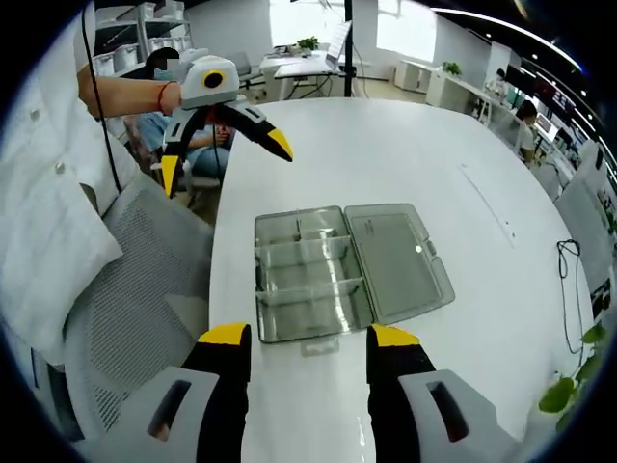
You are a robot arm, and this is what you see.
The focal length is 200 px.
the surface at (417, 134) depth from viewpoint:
49 cm
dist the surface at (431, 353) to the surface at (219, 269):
31 cm
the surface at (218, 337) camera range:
8 cm
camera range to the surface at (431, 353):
19 cm
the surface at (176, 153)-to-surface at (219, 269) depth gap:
10 cm
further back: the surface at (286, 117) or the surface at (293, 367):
the surface at (286, 117)
